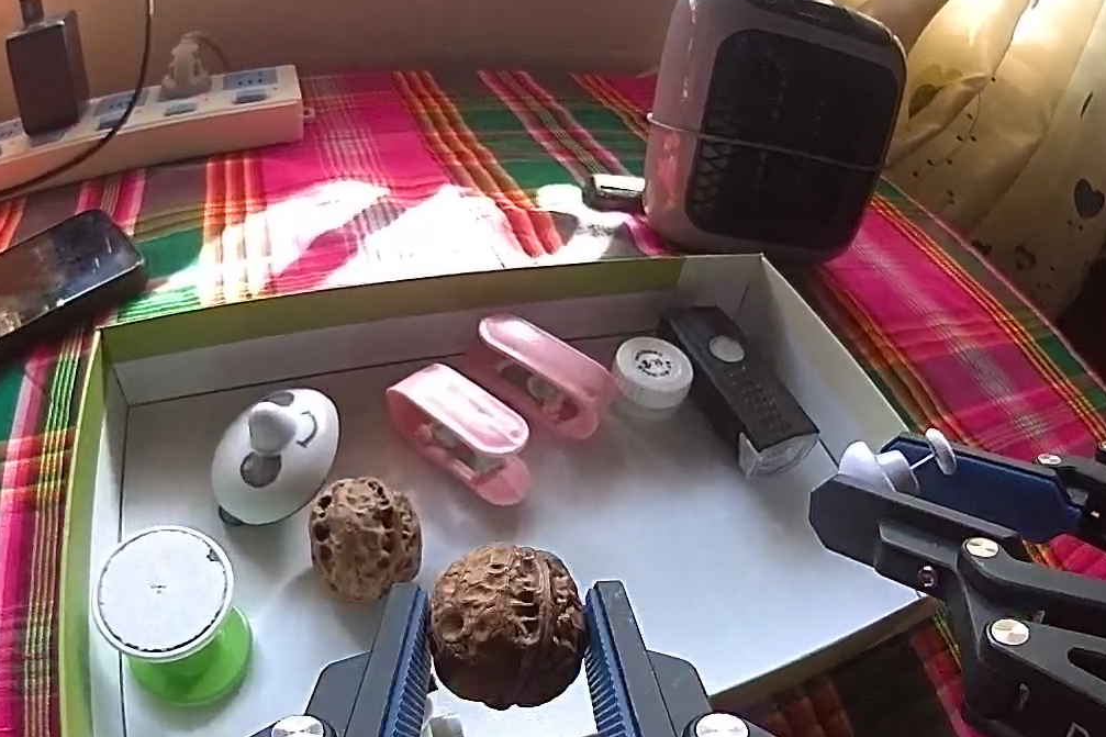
Input: Taking error as where the robot ended minus where it should be, in image x increasing rightward: if it should be at the walnut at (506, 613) but ended at the dark phone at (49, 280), is the error positive or negative?
A. negative
B. positive
Output: A.
Input: Would it be incorrect to say the dark phone sits farther from the lens than the walnut?
A. yes
B. no
Output: B.
Input: Sweeping your eyes right to left across the picture, which one do you see second, the dark phone or the walnut?
A. the walnut
B. the dark phone
Output: B.
Input: Pushing the white tray at (726, 573) rightward: does that bring it nearer the image centre?
A. yes
B. no
Output: B.
